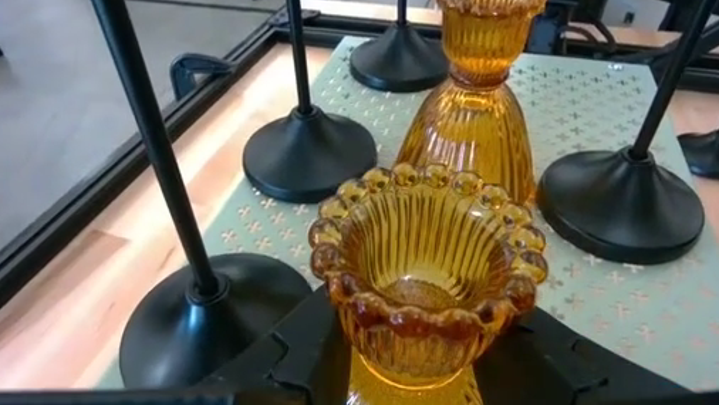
Prompt: Say the depth of the amber holder at x=424, y=282. Answer in a sentence.
Response: The amber holder at x=424, y=282 has a depth from the camera of 99 millimetres.

Prompt: So how far is pixel x=276, y=124 from the amber holder at x=424, y=282? Answer in a sentence.
Response: As the crow flies, pixel x=276, y=124 to the amber holder at x=424, y=282 is 157 millimetres.

Prompt: What's the camera's distance to pixel x=97, y=44? Answer in a sentence.
Response: The distance from the camera to pixel x=97, y=44 comes out to 2708 millimetres.

Prompt: Which is more close to camera, pixel x=642, y=206 or pixel x=276, y=124? Answer in a sentence.
Response: In this photo, of pixel x=642, y=206 and pixel x=276, y=124, the one closer to the camera is pixel x=642, y=206.

Prompt: Please tell me the depth of pixel x=537, y=120 as seen from the camera. Answer in a sentence.
Response: Pixel x=537, y=120 lies at roughly 264 millimetres from the camera.

Prompt: Any idea how far pixel x=642, y=206 is from pixel x=46, y=232? Answer in a sentence.
Response: The real-world distance between pixel x=642, y=206 and pixel x=46, y=232 is approximately 424 millimetres.

